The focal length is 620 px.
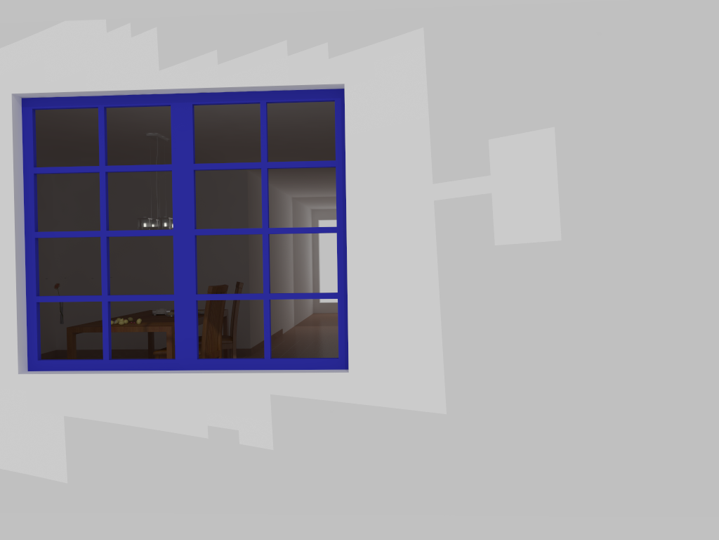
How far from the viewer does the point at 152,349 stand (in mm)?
6992

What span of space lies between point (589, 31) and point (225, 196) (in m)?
6.12

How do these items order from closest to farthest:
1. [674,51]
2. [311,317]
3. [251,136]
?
1. [674,51]
2. [251,136]
3. [311,317]

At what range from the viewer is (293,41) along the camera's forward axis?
3.09m

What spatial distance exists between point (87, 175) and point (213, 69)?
6.13 metres

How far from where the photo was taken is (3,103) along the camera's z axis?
317 centimetres

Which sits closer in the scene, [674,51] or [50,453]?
[674,51]

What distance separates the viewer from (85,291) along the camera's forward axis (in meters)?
8.50

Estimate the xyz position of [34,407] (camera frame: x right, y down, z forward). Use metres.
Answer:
(-1.66, 0.70, 3.19)

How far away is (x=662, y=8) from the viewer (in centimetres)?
299

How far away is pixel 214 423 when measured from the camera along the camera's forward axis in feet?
10.3

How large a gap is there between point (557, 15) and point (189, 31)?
1.81 metres

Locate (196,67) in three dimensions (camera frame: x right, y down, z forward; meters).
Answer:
(-0.81, -1.01, 3.12)

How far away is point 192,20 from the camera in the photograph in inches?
123

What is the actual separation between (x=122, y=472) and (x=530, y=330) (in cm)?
218

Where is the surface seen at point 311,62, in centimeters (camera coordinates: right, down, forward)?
(-24, -103, 309)

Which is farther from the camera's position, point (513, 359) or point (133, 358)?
point (133, 358)

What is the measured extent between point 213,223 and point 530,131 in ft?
19.9

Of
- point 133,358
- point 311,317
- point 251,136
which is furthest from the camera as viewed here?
point 311,317

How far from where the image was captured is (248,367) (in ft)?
10.5

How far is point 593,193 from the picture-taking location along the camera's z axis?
3.02m

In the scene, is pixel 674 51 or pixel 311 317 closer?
pixel 674 51

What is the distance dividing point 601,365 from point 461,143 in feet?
4.21
